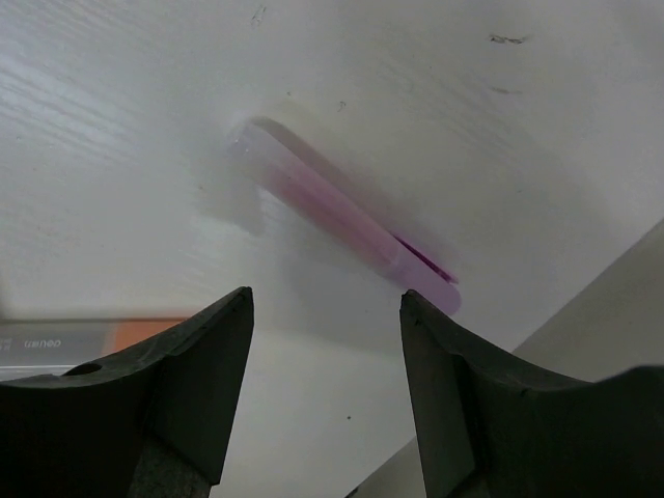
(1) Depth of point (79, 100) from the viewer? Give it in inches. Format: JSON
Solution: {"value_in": 5.1}
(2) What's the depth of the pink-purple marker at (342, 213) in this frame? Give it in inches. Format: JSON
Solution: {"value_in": 6.4}
